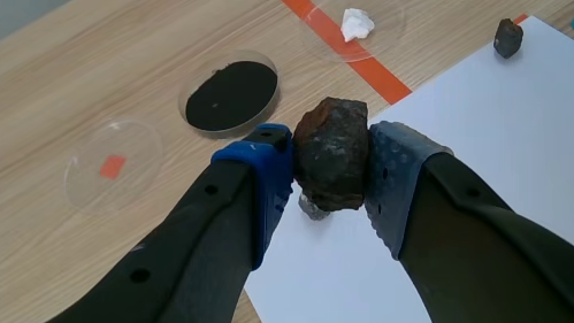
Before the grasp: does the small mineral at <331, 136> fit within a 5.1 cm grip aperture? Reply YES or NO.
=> YES.
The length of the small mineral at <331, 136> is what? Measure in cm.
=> Approximately 3.3 cm.
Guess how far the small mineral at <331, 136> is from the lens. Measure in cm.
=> Approximately 12.4 cm.
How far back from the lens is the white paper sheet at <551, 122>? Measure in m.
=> Approximately 0.296 m.
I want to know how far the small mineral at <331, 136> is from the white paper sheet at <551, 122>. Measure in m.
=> Approximately 0.236 m.
